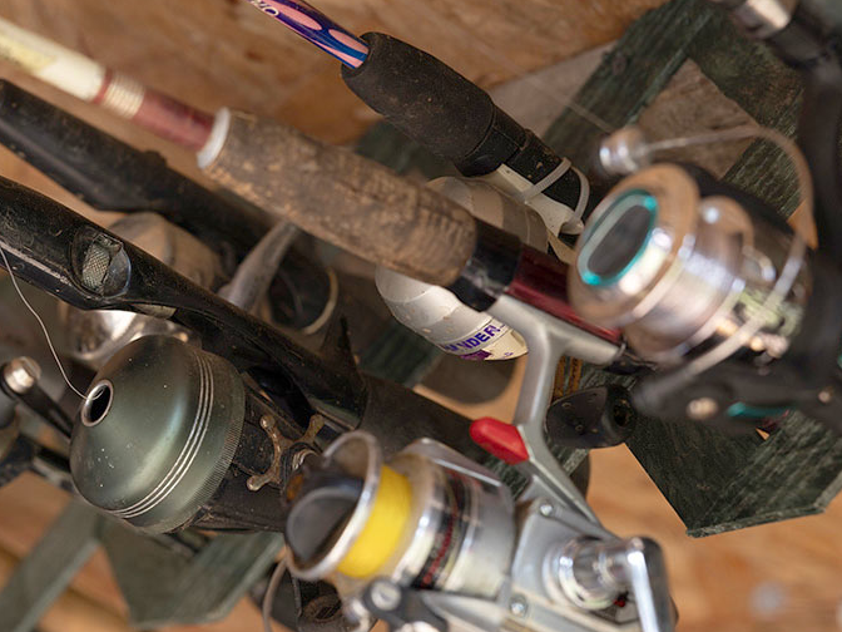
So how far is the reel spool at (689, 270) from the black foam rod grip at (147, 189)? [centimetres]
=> My estimate is 21.8 cm.
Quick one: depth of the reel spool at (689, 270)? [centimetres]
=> Maybe 46.3 cm.
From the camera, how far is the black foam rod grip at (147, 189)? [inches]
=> Roughly 25.1 in from the viewpoint.
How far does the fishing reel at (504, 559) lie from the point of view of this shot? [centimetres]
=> I'd estimate 50.6 cm.
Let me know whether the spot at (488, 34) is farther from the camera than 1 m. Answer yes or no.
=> No
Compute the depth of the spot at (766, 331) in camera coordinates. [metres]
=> The camera is 0.465 m from the spot at (766, 331).
